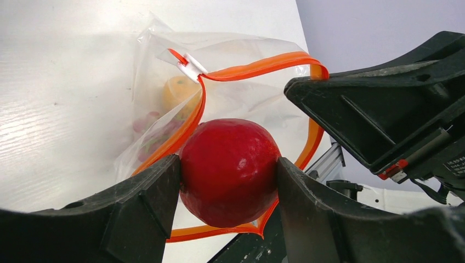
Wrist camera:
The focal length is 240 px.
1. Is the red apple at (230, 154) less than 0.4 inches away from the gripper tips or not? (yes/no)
no
